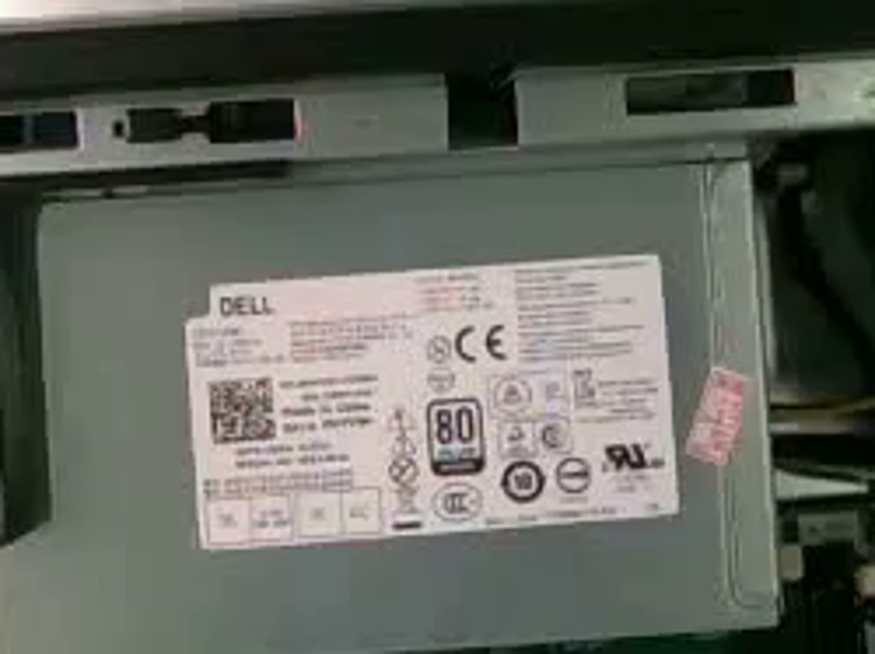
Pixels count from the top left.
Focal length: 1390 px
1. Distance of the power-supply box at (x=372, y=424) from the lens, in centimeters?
22 cm, roughly.
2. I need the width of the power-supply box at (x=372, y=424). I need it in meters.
Roughly 0.08 m.
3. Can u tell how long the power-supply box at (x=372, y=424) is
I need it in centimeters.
It comes to about 12 cm.
